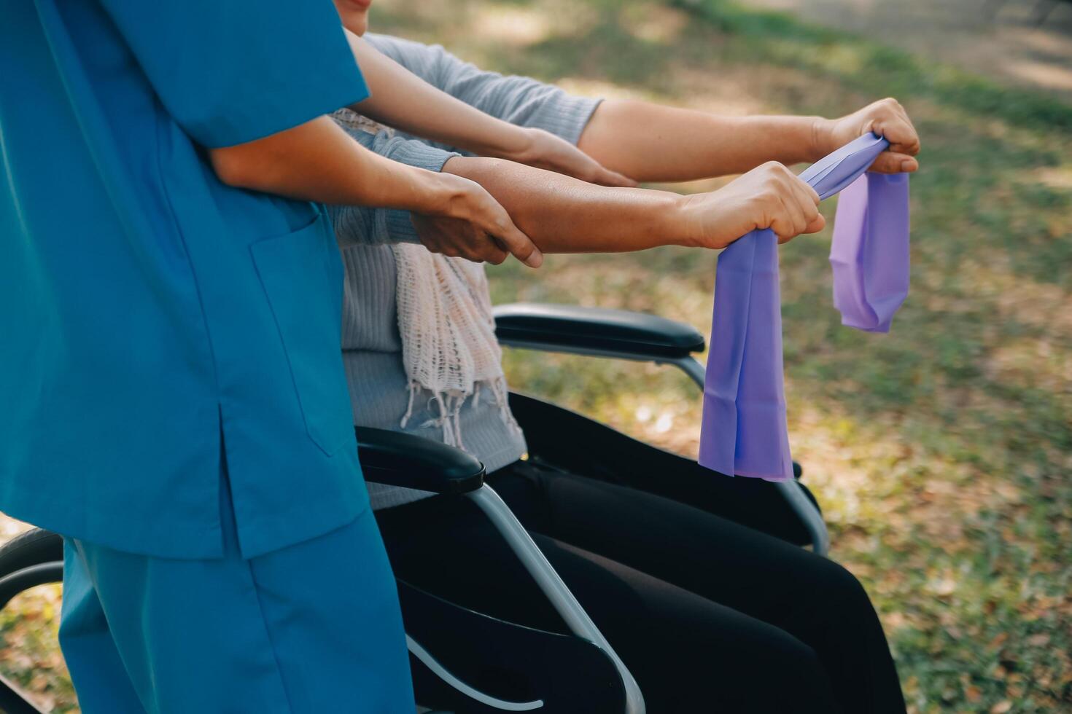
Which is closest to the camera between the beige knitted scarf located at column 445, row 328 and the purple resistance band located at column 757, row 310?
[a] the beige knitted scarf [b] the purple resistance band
[b] the purple resistance band
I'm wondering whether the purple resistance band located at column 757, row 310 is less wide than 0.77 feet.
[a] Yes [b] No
[a] Yes
